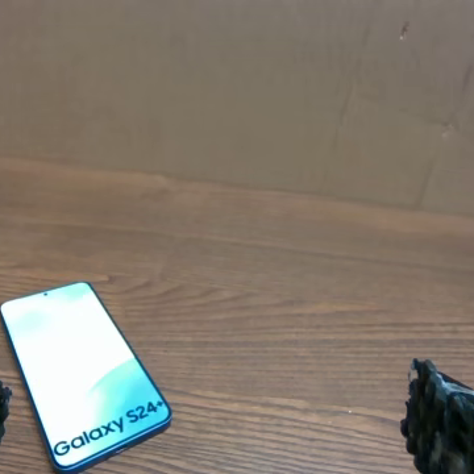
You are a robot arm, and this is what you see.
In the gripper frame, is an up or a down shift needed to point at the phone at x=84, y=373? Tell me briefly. It's down in the gripper's frame.
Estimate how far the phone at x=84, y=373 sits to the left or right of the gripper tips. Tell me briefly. Maybe 85 millimetres to the left.
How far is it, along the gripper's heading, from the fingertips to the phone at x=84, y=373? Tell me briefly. That'd be 149 millimetres.
